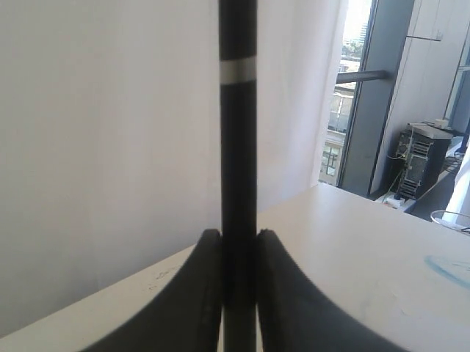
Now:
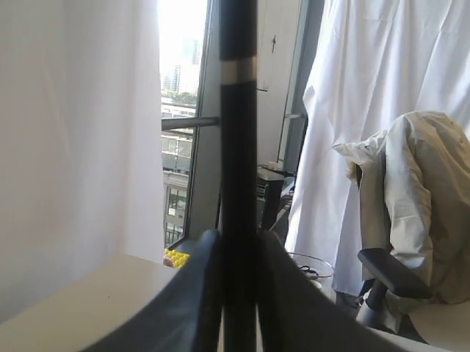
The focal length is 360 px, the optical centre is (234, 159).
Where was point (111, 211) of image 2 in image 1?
[310, 150]
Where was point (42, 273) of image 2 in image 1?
[268, 188]
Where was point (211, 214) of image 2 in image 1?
[366, 168]
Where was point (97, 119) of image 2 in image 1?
[309, 77]
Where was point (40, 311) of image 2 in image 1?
[277, 210]
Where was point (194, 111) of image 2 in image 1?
[359, 64]
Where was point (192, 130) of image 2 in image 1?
[354, 86]
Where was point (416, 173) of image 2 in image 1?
out of view
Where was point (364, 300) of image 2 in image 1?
out of view
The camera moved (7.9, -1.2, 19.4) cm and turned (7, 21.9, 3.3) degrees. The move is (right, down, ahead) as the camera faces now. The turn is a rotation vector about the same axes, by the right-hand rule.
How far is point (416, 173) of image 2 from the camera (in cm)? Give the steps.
In image 1: out of view, so can't triangulate
Depth by eye ≈ 117.7 cm
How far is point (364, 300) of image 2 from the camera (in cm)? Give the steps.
In image 1: out of view, so can't triangulate
Depth by eye ≈ 118.8 cm
